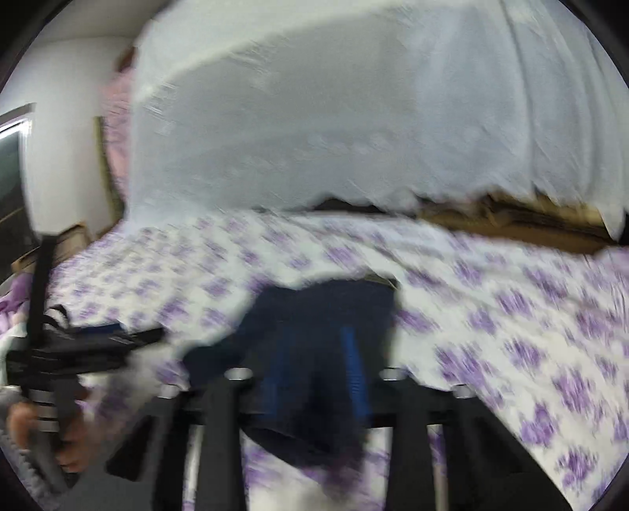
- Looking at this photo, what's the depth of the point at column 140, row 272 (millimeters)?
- 454 millimeters.
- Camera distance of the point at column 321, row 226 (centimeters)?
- 54.5 centimeters.
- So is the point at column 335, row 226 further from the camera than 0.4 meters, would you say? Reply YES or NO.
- YES.
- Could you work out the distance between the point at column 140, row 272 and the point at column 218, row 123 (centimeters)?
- 51.7 centimeters.
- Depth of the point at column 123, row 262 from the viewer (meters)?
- 0.521 meters.
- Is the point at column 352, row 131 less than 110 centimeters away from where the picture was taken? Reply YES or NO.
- YES.
